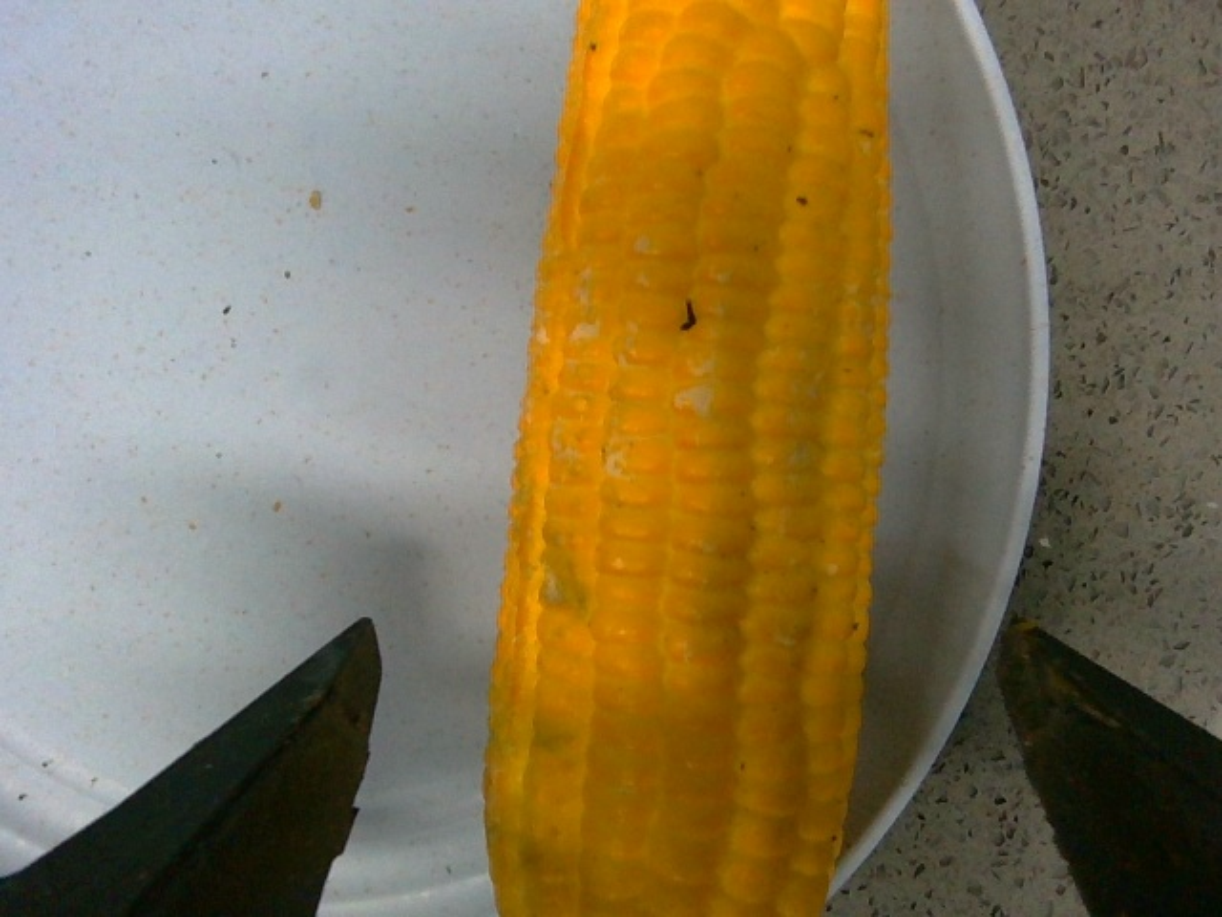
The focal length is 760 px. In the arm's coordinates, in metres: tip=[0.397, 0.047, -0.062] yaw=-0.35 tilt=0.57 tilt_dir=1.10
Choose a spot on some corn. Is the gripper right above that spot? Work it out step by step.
Corn: pixel (684, 602)
Where the gripper would land: (671, 638)
Gap right in the picture ≈ -0.002 m
Gap up in the picture ≈ 0.008 m
Picture right, in the arm's axes = (cos(yaw), sin(yaw)) = (cos(-0.35), sin(-0.35)) = (0.939, -0.343)
Picture up, in the arm's axes = (-sin(yaw), cos(yaw)) = (0.343, 0.939)
Move = gap right × picture right + gap up × picture up = -0.002 × (0.939, -0.343) + 0.008 × (0.343, 0.939) = (0.001, 0.008) m
New position = tip + move = (0.397, 0.047) + (0.001, 0.008) = (0.398, 0.055) m
Length of the move = √(0.001² + 0.008²) = 0.008 m
Lined up (within 0.02 m)? 0.008 < 0.02, so yes
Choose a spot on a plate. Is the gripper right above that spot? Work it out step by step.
Plate: pixel (273, 209)
Where the gripper would land: (671, 638)
Gap right in the picture ≈ -0.064 m
Gap up in the picture ≈ 0.066 m
Picture right, in the arm's axes = (cos(yaw), sin(yaw)) = (cos(-0.35), sin(-0.35)) = (0.939, -0.343)
Picture up, in the arm's axes = (-sin(yaw), cos(yaw)) = (0.343, 0.939)
Move = gap right × picture right + gap up × picture up = -0.064 × (0.939, -0.343) + 0.066 × (0.343, 0.939) = (-0.037, 0.084) m
New position = tip + move = (0.397, 0.047) + (-0.037, 0.084) = (0.360, 0.131) m
Length of the move = √((-0.037)² + 0.084²) = 0.092 m
Lined up (within 0.02 m)? 0.092 ≥ 0.02, so no
